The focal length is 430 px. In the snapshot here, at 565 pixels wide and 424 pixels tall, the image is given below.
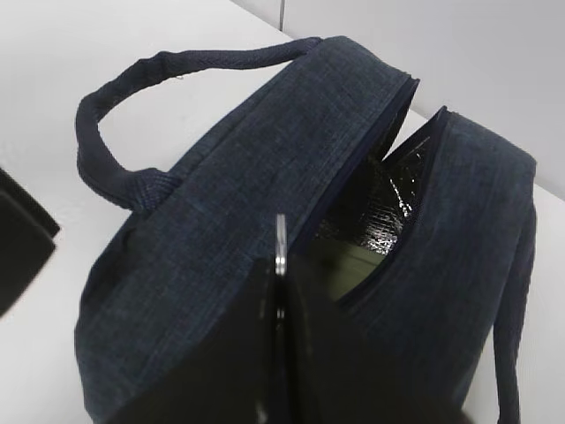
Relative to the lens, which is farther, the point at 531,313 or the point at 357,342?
the point at 531,313

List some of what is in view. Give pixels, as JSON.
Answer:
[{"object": "loop handle", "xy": [91, 143]}]

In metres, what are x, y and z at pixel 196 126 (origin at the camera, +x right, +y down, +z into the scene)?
(-0.094, -0.074, 0.464)

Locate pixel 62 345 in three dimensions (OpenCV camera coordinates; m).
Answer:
(-0.165, 0.111, 0.324)

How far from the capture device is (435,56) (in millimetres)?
431

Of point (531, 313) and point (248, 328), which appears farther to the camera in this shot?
point (531, 313)

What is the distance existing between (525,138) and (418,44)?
138 millimetres

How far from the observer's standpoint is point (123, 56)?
1.703 feet

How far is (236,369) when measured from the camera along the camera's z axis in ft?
0.23

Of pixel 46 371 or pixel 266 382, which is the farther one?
pixel 46 371

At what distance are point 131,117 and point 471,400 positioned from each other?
40.9 centimetres

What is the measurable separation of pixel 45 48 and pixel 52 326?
1.156 ft

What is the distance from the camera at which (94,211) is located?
0.39 m

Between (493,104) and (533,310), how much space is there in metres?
0.19

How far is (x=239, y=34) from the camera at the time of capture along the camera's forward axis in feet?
1.82

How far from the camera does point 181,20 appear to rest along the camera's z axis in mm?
565

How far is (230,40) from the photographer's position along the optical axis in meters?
0.55

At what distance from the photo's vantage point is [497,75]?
1.307 ft
